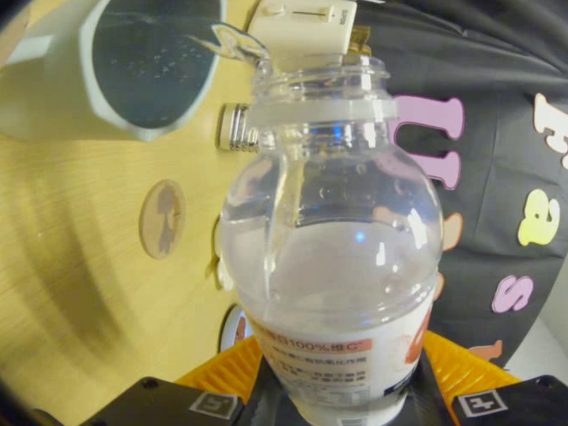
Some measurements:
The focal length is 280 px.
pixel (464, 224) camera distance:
31 in.
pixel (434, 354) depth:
4 in.
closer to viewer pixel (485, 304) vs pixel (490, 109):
Pixel (490, 109).
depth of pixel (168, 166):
11 in.
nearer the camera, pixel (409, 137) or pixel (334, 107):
Pixel (334, 107).
